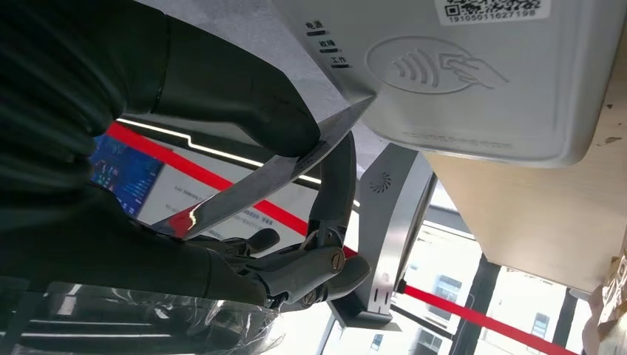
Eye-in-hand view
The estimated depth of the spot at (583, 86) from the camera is 0.084 m.
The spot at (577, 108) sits 0.092 m from the camera.
